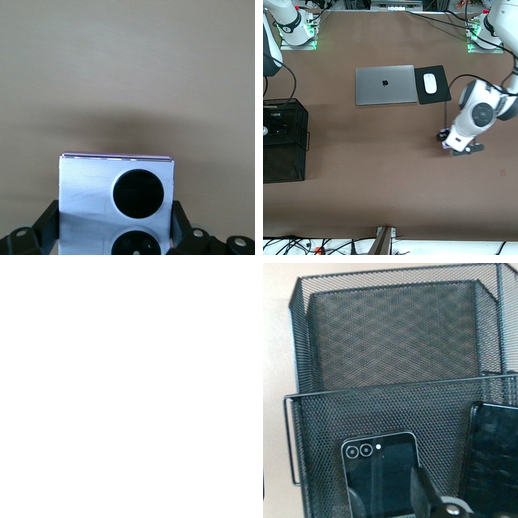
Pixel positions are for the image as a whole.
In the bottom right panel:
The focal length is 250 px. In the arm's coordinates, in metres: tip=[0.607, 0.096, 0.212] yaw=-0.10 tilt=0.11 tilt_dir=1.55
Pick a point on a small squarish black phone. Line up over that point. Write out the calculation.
Small squarish black phone: at (380, 478)
Going straight down, the gripper lands at: (345, 442)
Error right in the picture ≈ 0.035 m
Error up in the picture ≈ -0.036 m
Picture right, in the arm's axes = (cos(yaw), sin(yaw)) = (cos(-0.10), sin(-0.10)) = (0.995, -0.100)
Picture up, in the arm's axes = (-sin(yaw), cos(yaw)) = (0.100, 0.995)
Move = error right × picture right + error up × picture up = 0.035 × (0.995, -0.100) + (-0.036) × (0.100, 0.995) = (0.031, -0.039) m
Goal = tip + move = (0.607, 0.096) + (0.031, -0.039) = (0.638, 0.057) m
Distance to move = √(0.031² + (-0.039)²) = 0.050 m
Lined up already (within 0.02 m)? 0.050 ≥ 0.02, so no
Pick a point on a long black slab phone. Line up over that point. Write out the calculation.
Long black slab phone: at (503, 455)
Going straight down, the gripper lands at: (345, 442)
Error right in the picture ≈ 0.152 m
Error up in the picture ≈ -0.014 m
Picture right, in the arm's axes = (cos(yaw), sin(yaw)) = (cos(-0.10), sin(-0.10)) = (0.995, -0.100)
Picture up, in the arm's axes = (-sin(yaw), cos(yaw)) = (0.100, 0.995)
Move = error right × picture right + error up × picture up = 0.152 × (0.995, -0.100) + (-0.014) × (0.100, 0.995) = (0.150, -0.029) m
Goal = tip + move = (0.607, 0.096) + (0.150, -0.029) = (0.757, 0.067) m
Distance to move = √(0.150² + (-0.029)²) = 0.153 m
Lined up already (within 0.02 m)? 0.153 ≥ 0.02, so no
